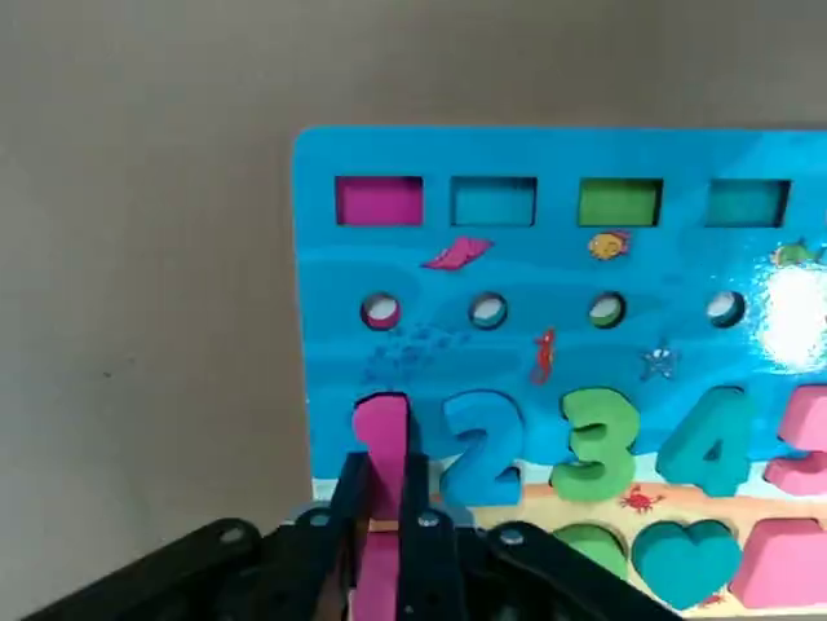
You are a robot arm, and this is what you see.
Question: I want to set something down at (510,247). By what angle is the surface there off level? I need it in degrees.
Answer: approximately 0°

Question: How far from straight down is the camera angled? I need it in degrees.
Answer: approximately 15°

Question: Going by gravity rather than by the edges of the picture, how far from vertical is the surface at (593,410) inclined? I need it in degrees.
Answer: approximately 68°

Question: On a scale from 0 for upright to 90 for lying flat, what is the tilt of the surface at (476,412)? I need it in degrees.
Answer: approximately 78°

